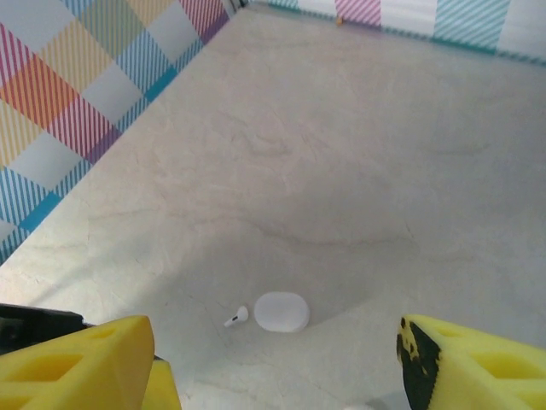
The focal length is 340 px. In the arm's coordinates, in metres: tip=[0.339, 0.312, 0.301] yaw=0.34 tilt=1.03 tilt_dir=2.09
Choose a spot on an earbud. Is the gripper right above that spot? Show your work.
Earbud: at (241, 316)
Spot straight below the gripper: (357, 385)
Gap right in the picture ≈ -0.119 m
Gap up in the picture ≈ 0.073 m
Picture right, in the arm's axes = (cos(yaw), sin(yaw)) = (cos(0.34), sin(0.34)) = (0.943, 0.333)
Picture up, in the arm's axes = (-sin(yaw), cos(yaw)) = (-0.333, 0.943)
Move = gap right × picture right + gap up × picture up = -0.119 × (0.943, 0.333) + 0.073 × (-0.333, 0.943) = (-0.137, 0.029) m
Goal = tip + move = (0.339, 0.312) + (-0.137, 0.029) = (0.202, 0.341) m
Length of the move = √((-0.137)² + 0.029²) = 0.140 m
Lined up (within 0.02 m)? 0.140 ≥ 0.02, so no
